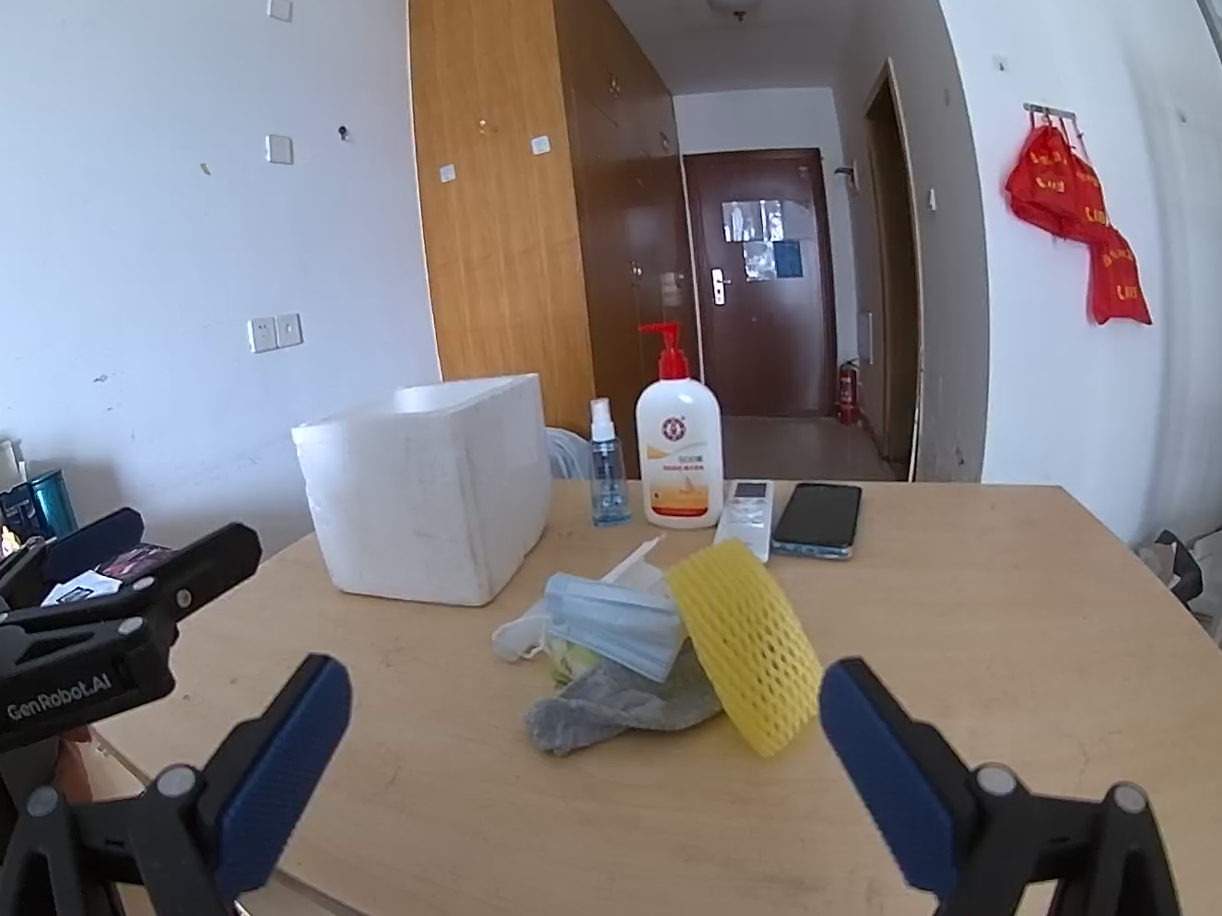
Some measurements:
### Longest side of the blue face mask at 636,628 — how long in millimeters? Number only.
86

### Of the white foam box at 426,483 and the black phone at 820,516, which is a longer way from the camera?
black phone

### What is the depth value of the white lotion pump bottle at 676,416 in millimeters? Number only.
515

